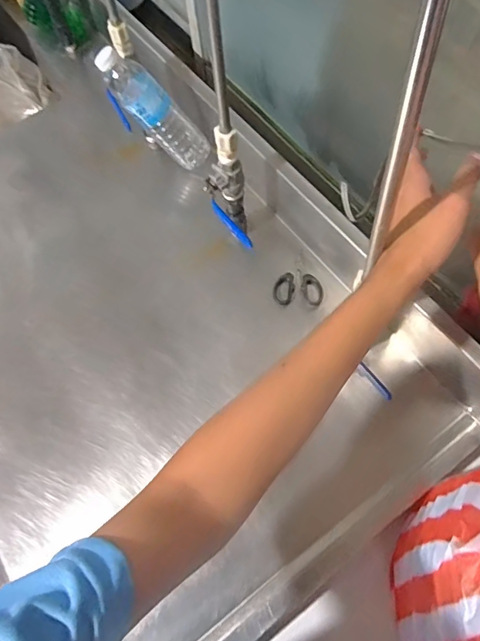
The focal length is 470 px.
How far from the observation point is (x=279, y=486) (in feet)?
1.89

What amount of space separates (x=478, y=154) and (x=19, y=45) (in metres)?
1.16

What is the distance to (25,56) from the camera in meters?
1.13

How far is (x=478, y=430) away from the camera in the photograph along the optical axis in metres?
0.59

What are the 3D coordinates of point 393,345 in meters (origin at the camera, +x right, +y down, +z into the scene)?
(0.239, 0.039, 0.734)

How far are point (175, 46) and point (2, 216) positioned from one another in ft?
1.80

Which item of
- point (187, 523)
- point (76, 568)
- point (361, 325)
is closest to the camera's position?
point (76, 568)

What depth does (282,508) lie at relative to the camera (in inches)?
22.33

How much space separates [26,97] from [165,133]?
0.53m

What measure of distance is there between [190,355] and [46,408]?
0.696 ft

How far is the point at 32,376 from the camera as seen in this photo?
68.2 cm

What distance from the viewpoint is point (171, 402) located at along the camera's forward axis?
0.66 meters

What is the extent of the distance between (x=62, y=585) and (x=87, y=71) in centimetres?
96.7

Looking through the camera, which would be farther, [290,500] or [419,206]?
[290,500]

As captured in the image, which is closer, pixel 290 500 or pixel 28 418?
pixel 290 500

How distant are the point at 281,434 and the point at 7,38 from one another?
1214 millimetres

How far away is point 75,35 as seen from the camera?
944 mm

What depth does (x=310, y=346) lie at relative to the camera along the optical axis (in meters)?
0.38

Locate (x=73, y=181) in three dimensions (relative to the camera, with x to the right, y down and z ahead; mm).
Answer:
(-313, -262, 886)

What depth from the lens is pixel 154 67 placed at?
2.518 feet

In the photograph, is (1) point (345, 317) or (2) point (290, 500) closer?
(1) point (345, 317)

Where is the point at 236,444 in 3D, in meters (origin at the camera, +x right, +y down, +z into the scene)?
(-0.003, 0.097, 0.368)

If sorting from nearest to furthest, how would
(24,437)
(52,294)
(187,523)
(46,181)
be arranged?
(187,523), (24,437), (52,294), (46,181)
